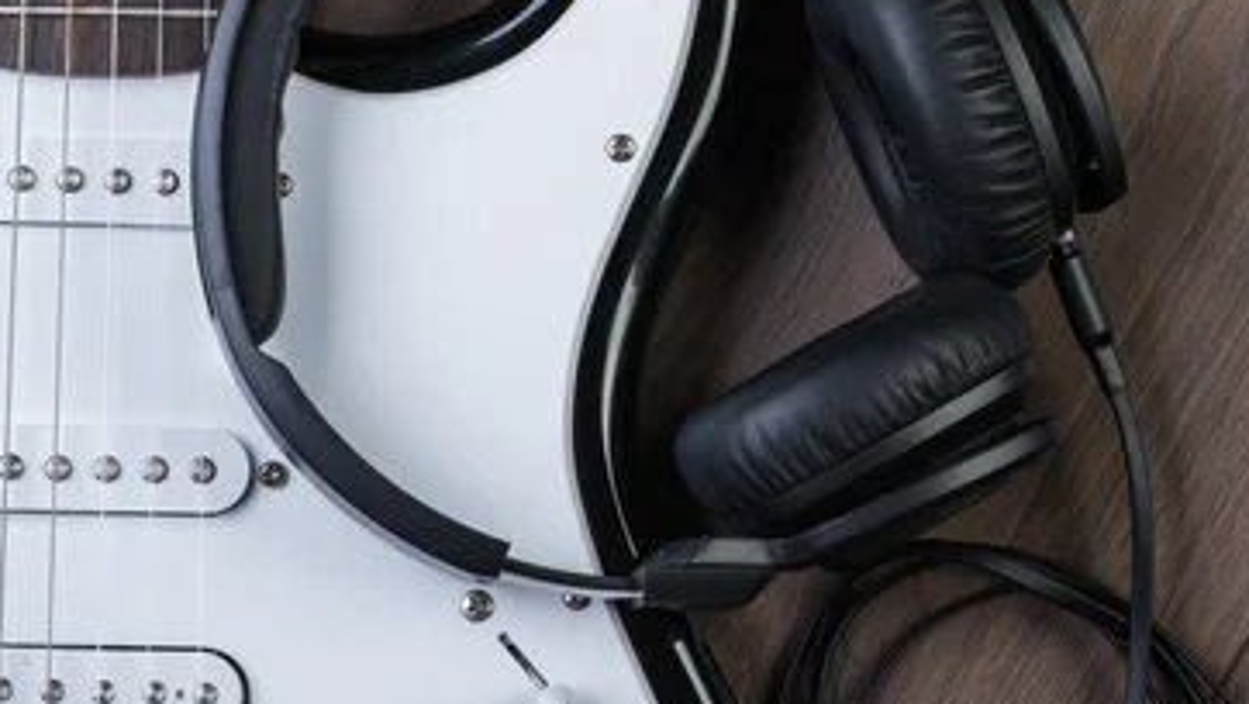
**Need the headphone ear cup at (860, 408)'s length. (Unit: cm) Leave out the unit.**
7.7

